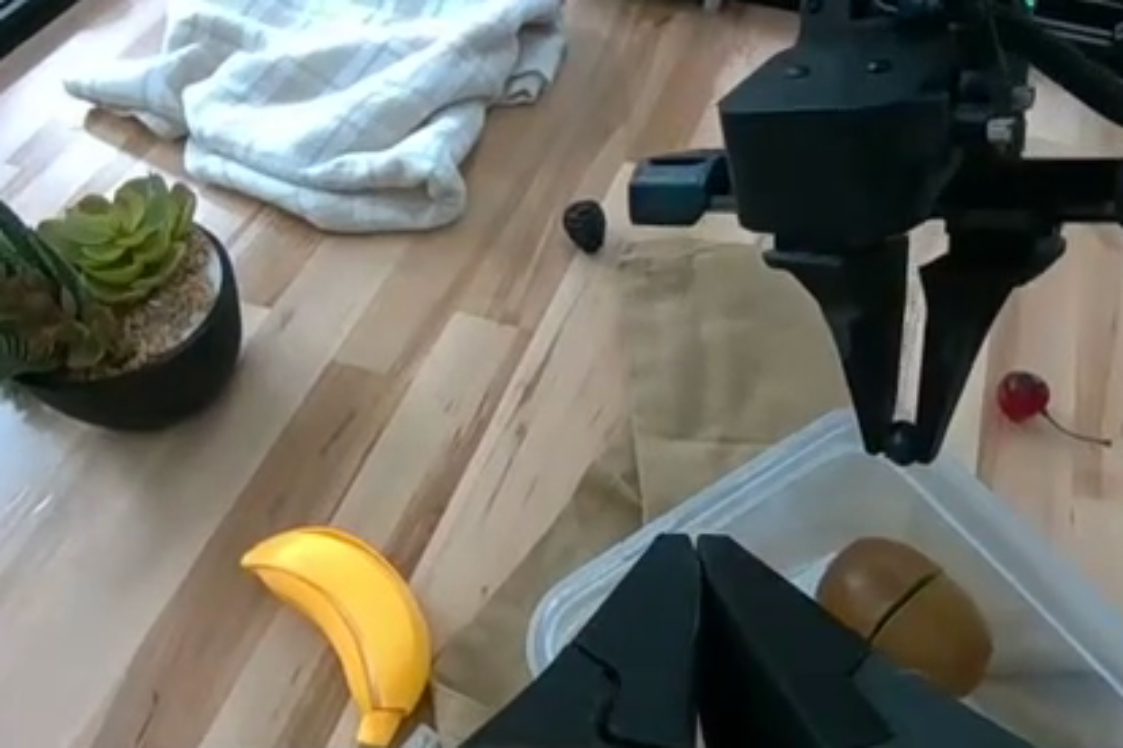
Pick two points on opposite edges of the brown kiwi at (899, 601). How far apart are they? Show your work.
Actual size ~ 6.4 cm
Edges: (839, 556), (987, 667)
Size in pixels = sqrt((987 - 839)**2 + (667 - 556)**2) = 185 px
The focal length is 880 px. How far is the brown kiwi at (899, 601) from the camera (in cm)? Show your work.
Depth = focal length * actual size / size in pixels = 880 * 6.4 / 185 = 30.4 cm
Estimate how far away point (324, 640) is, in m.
0.349
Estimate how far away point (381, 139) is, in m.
0.489
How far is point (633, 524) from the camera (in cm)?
38.3
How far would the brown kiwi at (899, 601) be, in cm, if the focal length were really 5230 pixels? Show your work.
Depth = focal length * actual size / size in pixels = 5230 * 6.4 / 185 = 180.9 cm
